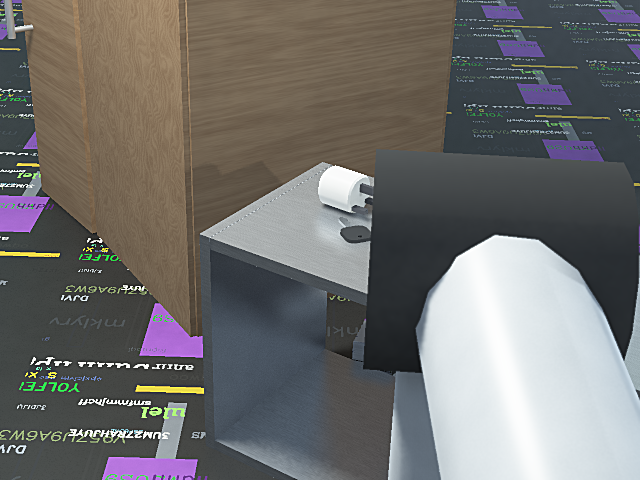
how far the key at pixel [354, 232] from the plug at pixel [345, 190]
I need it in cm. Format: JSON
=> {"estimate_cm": 4.7}
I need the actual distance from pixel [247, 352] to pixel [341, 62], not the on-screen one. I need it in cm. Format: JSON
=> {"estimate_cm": 35.3}
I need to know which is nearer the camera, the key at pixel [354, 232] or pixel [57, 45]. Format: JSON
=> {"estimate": "key at pixel [354, 232]"}
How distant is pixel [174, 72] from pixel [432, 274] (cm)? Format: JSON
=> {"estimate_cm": 69.3}
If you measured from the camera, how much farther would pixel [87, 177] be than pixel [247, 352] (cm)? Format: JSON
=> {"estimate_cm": 35.8}
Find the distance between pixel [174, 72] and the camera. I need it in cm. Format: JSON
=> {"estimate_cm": 108.3}
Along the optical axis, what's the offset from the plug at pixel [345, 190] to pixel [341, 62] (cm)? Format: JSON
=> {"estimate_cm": 20.6}
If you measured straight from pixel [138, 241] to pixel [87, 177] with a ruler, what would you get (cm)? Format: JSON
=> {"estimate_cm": 15.7}
